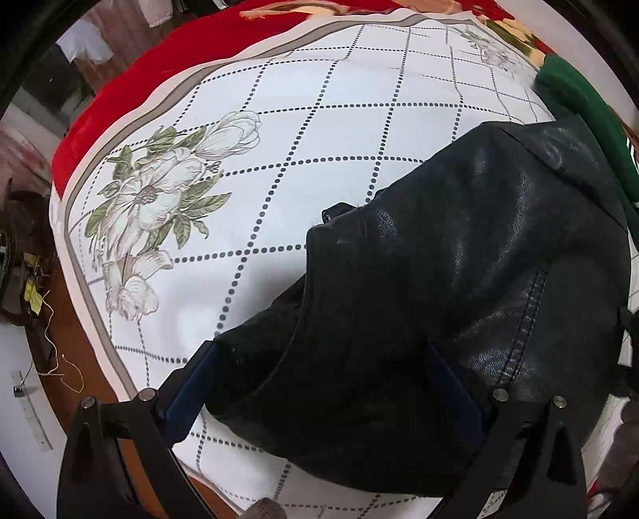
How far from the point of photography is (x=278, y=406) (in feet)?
0.312

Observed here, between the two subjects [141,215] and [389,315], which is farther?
[141,215]

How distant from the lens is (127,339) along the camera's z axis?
0.121 metres

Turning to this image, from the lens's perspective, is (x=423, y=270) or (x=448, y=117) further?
(x=448, y=117)

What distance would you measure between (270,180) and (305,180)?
0.071ft

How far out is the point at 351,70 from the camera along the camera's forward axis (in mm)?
158

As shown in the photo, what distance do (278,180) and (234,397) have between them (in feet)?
0.403

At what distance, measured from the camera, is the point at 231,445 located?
10.8cm

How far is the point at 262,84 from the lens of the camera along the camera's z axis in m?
0.153

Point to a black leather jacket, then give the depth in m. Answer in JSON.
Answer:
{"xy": [459, 288], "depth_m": 0.106}

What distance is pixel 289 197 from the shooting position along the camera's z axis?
0.138m

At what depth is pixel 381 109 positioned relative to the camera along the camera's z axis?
0.491ft

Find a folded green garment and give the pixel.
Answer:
[595, 111]

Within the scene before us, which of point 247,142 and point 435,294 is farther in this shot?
point 247,142

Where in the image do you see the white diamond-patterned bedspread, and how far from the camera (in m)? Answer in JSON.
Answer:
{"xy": [319, 132], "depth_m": 0.148}

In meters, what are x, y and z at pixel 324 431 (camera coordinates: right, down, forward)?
(0.002, 0.075, 0.095)

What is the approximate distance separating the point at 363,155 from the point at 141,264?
157 millimetres

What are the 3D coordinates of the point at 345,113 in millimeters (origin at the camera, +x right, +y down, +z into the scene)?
(17, -112, 150)

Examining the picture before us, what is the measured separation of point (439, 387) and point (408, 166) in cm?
12.7

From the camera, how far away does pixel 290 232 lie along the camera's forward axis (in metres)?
0.133
